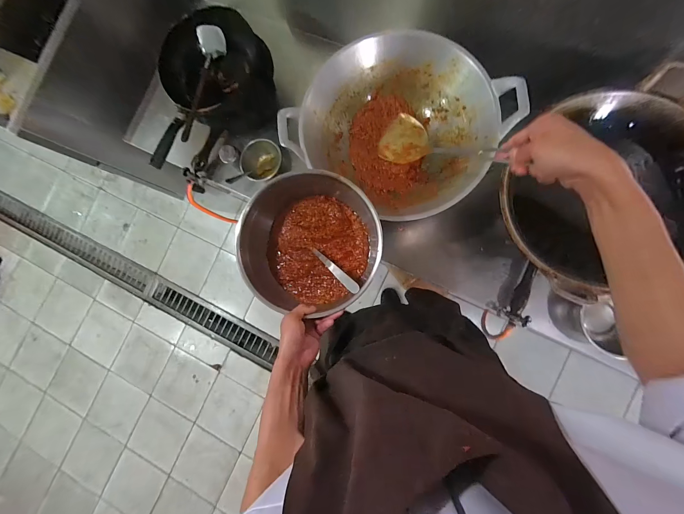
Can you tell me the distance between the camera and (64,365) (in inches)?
69.54

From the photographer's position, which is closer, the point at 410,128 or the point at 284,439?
the point at 284,439

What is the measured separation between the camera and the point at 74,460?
5.669ft

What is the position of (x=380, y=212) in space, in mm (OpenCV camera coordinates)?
(93, -107, 686)

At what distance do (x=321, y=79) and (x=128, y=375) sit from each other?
1.915 m

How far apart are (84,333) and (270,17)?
6.441 feet

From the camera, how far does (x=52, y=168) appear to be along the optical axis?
67.77 inches

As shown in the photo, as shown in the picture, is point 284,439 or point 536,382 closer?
point 284,439

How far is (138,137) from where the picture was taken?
38.20 inches

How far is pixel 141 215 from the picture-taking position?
1.694 m

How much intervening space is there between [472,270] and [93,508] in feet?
8.304

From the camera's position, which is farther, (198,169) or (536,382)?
(536,382)

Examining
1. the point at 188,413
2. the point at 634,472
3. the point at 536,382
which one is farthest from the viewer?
the point at 188,413

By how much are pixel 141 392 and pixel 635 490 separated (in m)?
2.090

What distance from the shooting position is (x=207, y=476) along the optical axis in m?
1.617

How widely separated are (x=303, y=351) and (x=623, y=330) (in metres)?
0.412

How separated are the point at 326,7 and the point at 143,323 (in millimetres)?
1823

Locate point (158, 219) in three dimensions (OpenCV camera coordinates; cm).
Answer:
(-107.6, -21.7, 168.8)

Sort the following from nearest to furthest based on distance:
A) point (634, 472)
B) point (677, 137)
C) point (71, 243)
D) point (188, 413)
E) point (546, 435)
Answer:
point (634, 472), point (546, 435), point (677, 137), point (188, 413), point (71, 243)

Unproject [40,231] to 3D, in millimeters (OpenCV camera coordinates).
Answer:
(-1915, -163, 1825)

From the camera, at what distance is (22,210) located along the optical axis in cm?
186.5

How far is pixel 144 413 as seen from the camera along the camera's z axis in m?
1.636

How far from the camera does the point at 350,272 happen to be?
57.5cm
